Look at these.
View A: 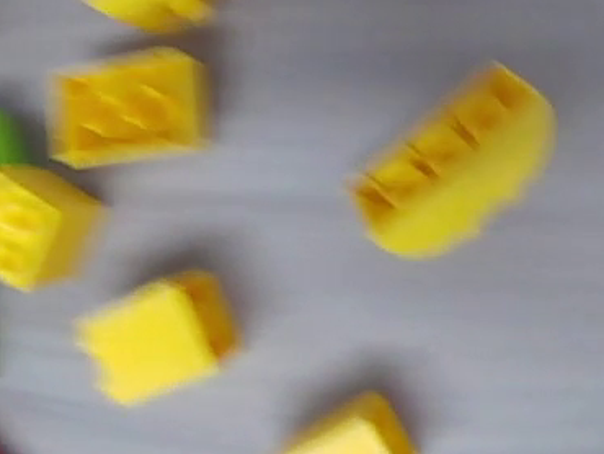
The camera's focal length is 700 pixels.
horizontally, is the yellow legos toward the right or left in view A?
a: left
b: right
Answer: a
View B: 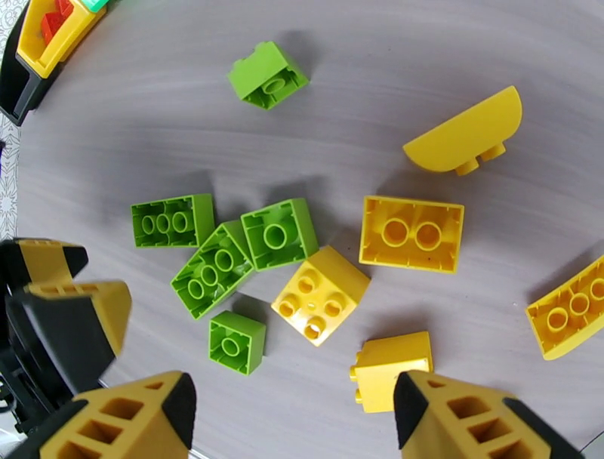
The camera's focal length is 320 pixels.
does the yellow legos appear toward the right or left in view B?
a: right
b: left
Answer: a
